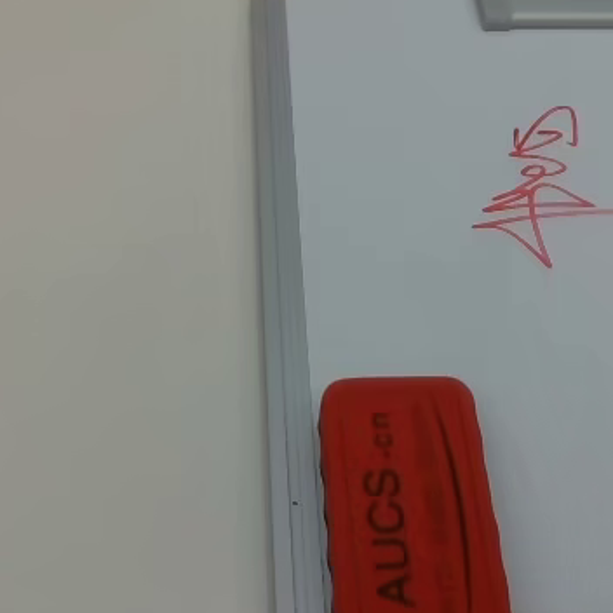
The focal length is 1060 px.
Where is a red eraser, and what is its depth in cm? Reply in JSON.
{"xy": [415, 552], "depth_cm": 36.2}
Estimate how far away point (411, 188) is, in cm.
49.0
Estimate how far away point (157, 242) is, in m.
0.465
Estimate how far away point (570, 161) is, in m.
0.504
